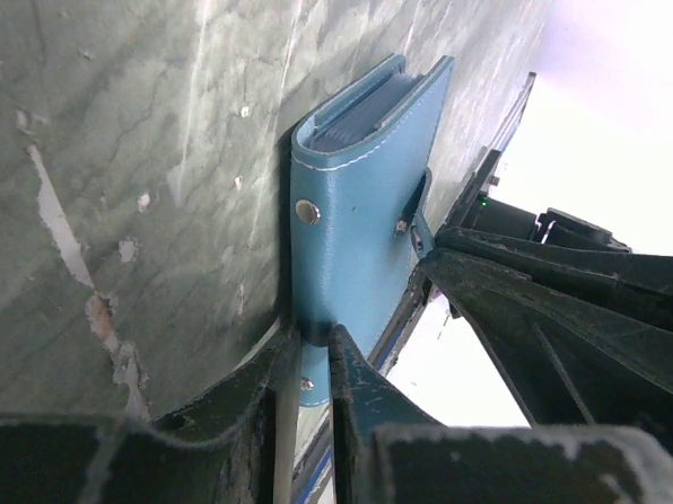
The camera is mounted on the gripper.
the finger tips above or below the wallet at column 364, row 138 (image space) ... below
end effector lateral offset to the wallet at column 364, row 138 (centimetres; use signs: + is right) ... 1.3
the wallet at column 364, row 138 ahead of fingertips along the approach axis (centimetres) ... 2.3
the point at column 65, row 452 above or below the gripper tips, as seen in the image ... below
